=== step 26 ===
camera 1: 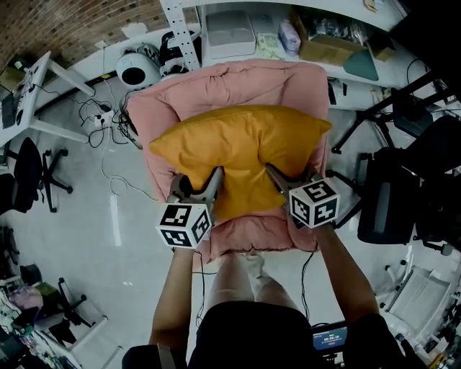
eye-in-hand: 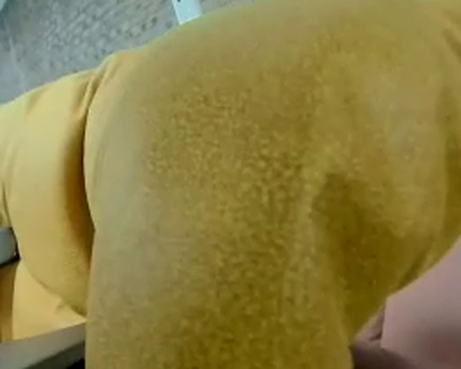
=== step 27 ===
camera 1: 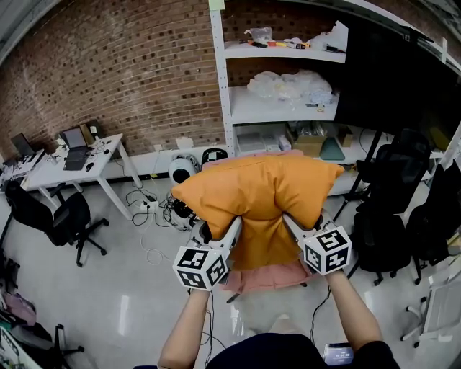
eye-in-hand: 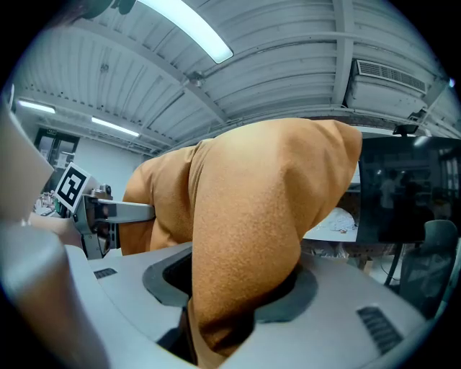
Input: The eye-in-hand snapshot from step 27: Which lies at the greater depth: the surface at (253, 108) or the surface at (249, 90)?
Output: surface at (253, 108)
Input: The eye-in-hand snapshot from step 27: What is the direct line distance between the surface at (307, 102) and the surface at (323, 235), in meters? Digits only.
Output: 2.06
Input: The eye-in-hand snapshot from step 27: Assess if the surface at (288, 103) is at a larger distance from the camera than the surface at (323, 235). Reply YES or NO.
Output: YES
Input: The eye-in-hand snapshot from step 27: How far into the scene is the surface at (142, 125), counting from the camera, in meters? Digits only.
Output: 2.12
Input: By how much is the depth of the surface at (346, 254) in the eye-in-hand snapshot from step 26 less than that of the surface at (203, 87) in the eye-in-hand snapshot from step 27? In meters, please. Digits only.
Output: 1.29
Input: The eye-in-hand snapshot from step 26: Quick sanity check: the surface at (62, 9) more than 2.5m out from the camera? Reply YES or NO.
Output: NO
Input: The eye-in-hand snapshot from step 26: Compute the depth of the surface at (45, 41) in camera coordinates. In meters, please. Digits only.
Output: 1.64
